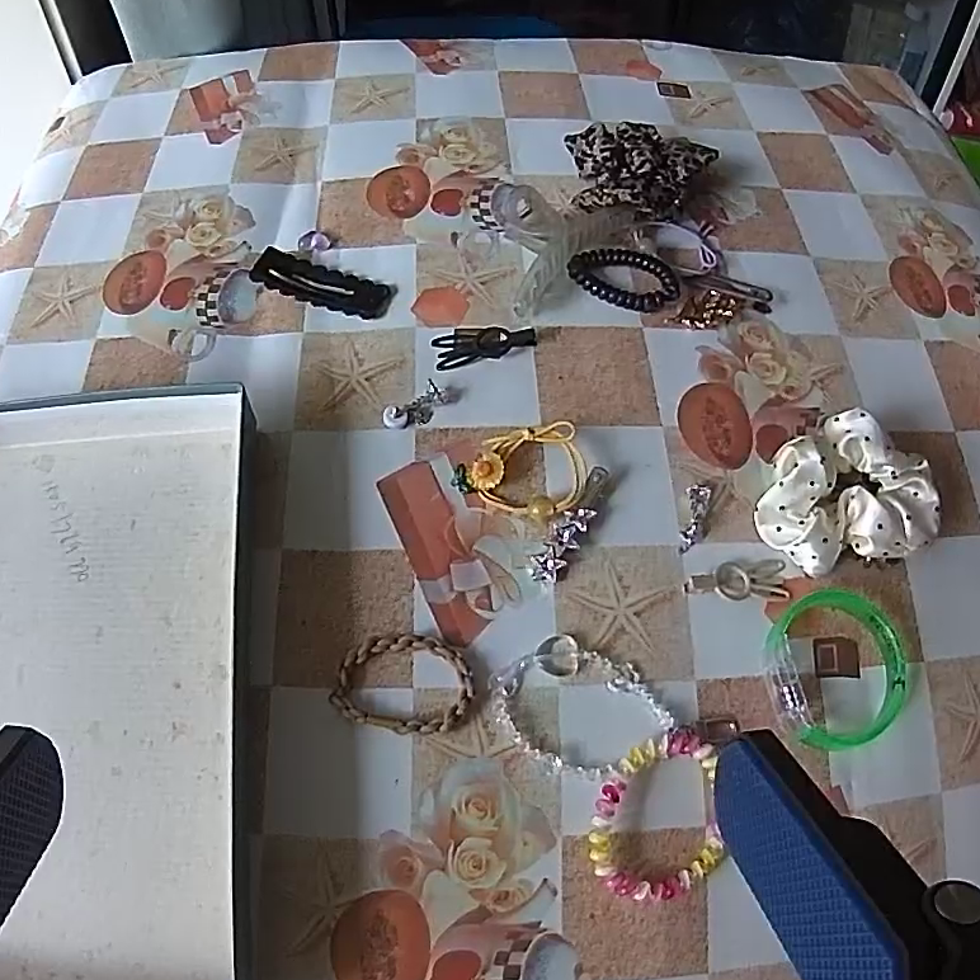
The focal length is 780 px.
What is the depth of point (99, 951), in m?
0.284
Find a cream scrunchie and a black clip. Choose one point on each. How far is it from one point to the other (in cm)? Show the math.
Cream scrunchie: pixel (886, 519), depth ≈ 30.8 cm
Black clip: pixel (456, 348), depth ≈ 41.2 cm
Difference across the image ≈ 21.3 cm
Depth difference = 41.2 - 30.8 = 10.4 cm
Total distance = √(difference across the image² + depth difference²) = √(21.3² + 10.4²) = 23.7 cm
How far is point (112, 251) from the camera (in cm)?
46.7
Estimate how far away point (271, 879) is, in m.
0.302
